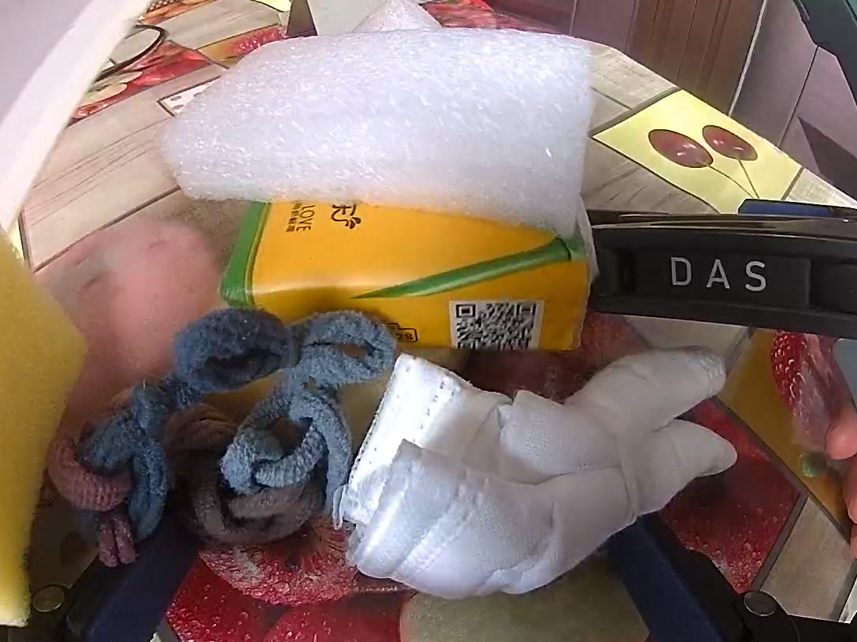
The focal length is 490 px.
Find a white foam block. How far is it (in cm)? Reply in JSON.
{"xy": [439, 120], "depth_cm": 8.4}
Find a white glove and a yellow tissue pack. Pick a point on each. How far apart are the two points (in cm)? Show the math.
White glove: pixel (473, 490), depth ≈ 7.4 cm
Yellow tissue pack: pixel (447, 280), depth ≈ 9.0 cm
Difference across the image ≈ 3.6 cm
Depth difference = 9.0 − 7.4 = 1.6 cm
Total distance = √(difference across the image² + depth difference²) = √(3.6² + 1.6²) = 3.9 cm
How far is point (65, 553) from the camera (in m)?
0.10
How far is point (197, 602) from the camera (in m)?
0.10
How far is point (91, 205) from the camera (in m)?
0.18
